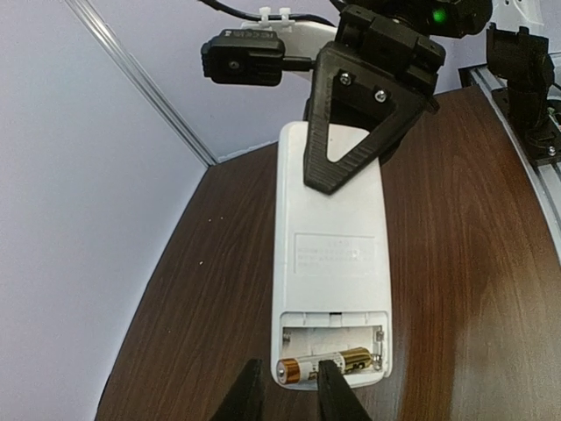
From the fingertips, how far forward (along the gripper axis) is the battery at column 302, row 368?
1.1 centimetres

